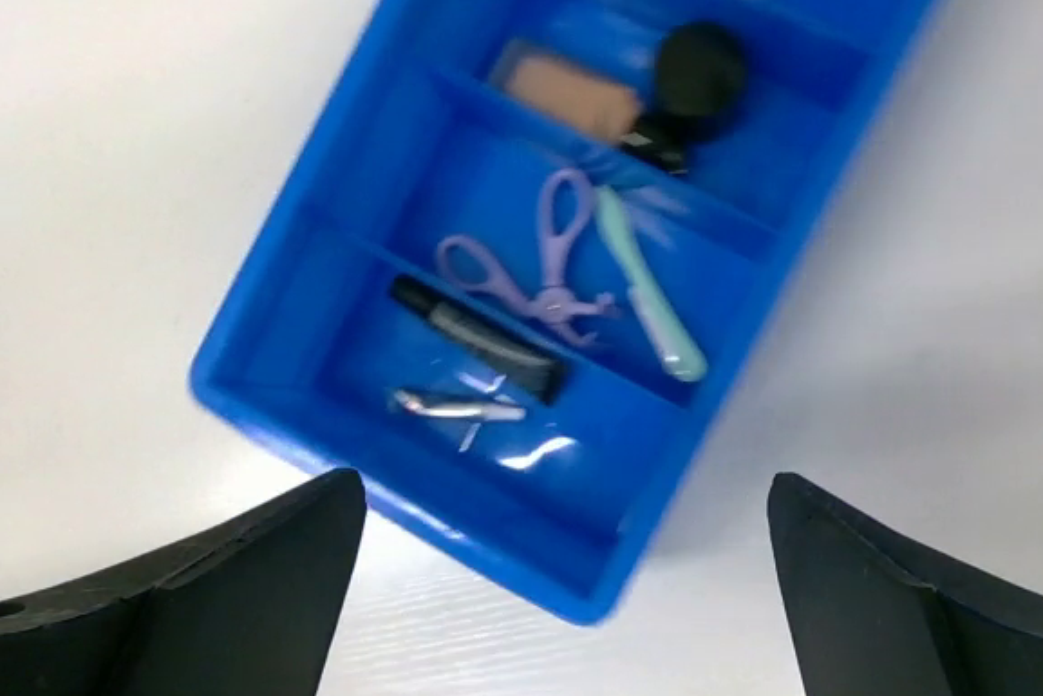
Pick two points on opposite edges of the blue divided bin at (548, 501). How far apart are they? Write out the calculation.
True span ≈ 19.3 cm
Edge pixels: (343, 77), (774, 303)
Apparent span = √((774 − 343)² + (303 − 77)²) = 487 px
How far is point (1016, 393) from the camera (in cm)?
32.9
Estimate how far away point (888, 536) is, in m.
0.10
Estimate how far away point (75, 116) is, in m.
0.39
